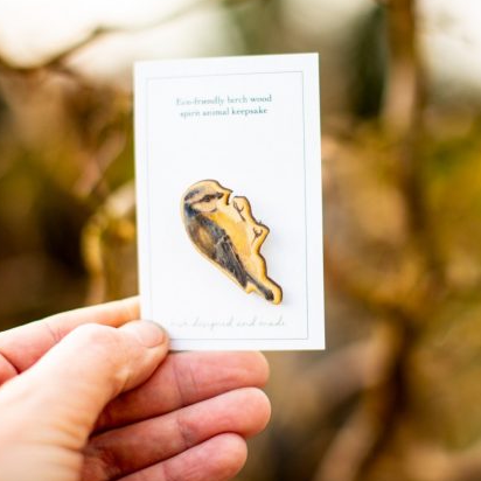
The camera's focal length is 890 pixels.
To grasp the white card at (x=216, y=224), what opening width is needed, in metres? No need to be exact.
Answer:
0.05
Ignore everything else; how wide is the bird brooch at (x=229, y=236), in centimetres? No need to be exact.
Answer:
2
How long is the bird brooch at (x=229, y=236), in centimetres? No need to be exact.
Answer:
4
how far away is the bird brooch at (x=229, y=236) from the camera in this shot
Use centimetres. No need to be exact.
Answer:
26
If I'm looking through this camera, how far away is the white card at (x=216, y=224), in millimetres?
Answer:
262
